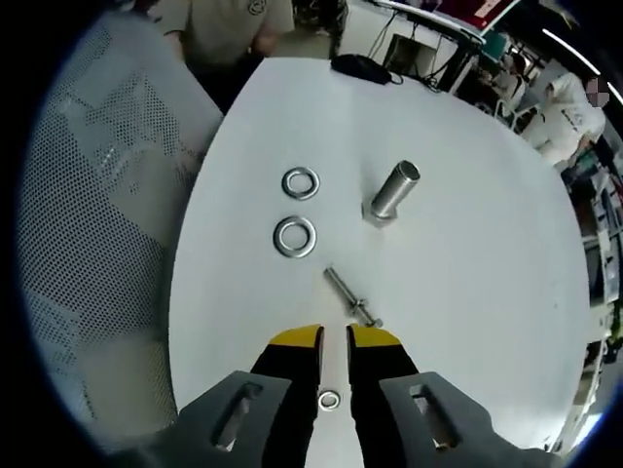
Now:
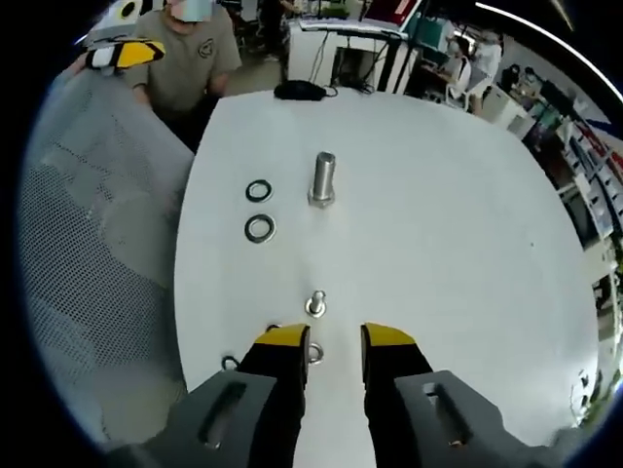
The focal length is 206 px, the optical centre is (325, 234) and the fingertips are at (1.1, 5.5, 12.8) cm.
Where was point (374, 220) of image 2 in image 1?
[433, 255]
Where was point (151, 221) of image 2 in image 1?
[163, 175]
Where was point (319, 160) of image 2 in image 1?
[398, 172]
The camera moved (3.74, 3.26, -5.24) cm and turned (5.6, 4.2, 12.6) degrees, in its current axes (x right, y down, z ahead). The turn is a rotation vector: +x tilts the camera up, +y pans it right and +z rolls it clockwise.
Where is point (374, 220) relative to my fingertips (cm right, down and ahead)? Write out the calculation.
In image 1: (433, 255)
Lens distortion: too large to triangulate
Depth: about 24.4 cm
Right of the camera = (x - centre x) * depth / focal length = (374 - 325) * 24.4 / 206 = 5.8 cm
Down from the camera = (y - centre y) * depth / focal length = (220 - 234) * 24.4 / 206 = -1.7 cm
From the fingertips = (right, down, depth) - fingertips = (5.8, -1.7, 24.4) - (1.1, 5.5, 12.8) = (4.7, -7.2, 11.6) cm
Would the fingertips close on that exact spot? no
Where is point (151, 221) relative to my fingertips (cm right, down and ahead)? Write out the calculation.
In image 1: (163, 175)
Lens distortion: too large to triangulate
Depth: about 19.6 cm
Right of the camera: about -22.7 cm
Down from the camera: about -1.7 cm
From the fingertips = (right, down, depth) - fingertips = (-22.7, -1.7, 19.6) - (1.1, 5.5, 12.8) = (-23.8, -7.2, 6.8) cm
Would the fingertips close on that exact spot? no
